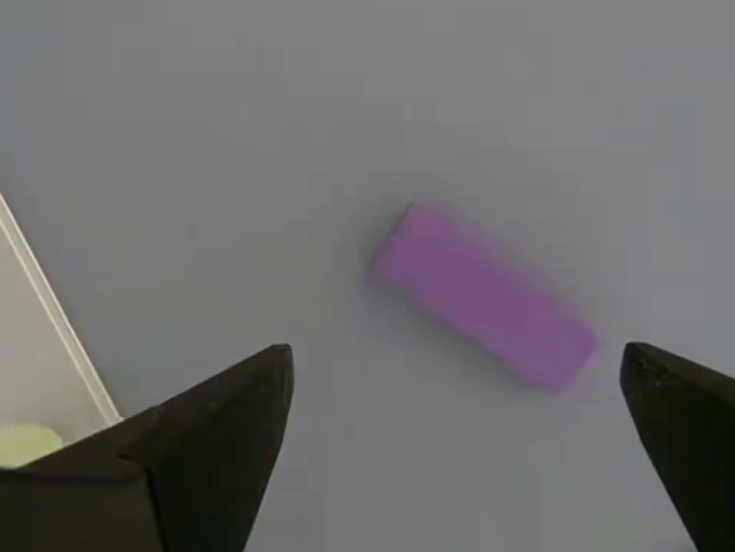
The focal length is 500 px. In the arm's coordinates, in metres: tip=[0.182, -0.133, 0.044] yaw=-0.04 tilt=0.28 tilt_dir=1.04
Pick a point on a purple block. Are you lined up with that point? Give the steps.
Purple block: at (484, 299)
Going straight down, the gripper lands at: (420, 320)
Error right in the image ≈ 0.020 m
Error up in the image ≈ 0.008 m
Image right, in the arm's axes = (cos(yaw), sin(yaw)) = (cos(-0.04), sin(-0.04)) = (0.999, -0.040)
Image up, in the arm's axes = (-sin(yaw), cos(yaw)) = (0.040, 0.999)
Move = error right × image right + error up × image up = 0.020 × (0.999, -0.040) + 0.008 × (0.040, 0.999) = (0.020, 0.007) m
New position = tip + move = (0.182, -0.133) + (0.020, 0.007) = (0.202, -0.126) m
Length of the move = √(0.020² + 0.007²) = 0.021 m
Lined up (within 0.02 m)? 0.021 ≥ 0.02, so no
